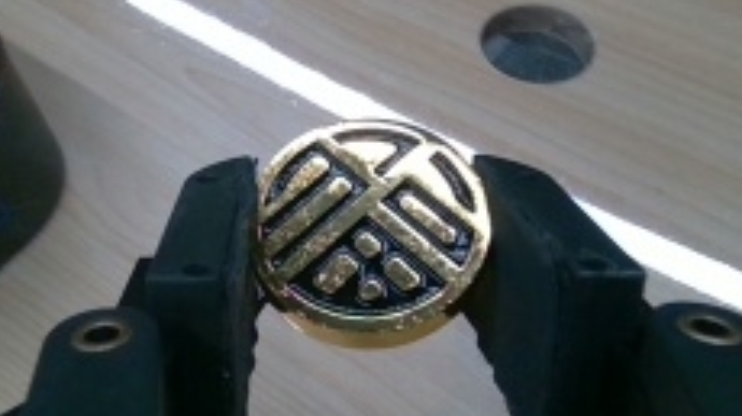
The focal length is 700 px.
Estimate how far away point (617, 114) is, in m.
0.286
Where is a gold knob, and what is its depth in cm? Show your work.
Position in the image: (372, 208)
Opposite edges: (372, 120), (372, 346)
Size in the image = 346 − 120 = 226 px
True size ≈ 3.2 cm
Depth = focal length × true size / size in the image = 700 × 3.2 / 226 = 9.9 cm
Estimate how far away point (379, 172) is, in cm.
9.7
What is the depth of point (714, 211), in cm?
25.8
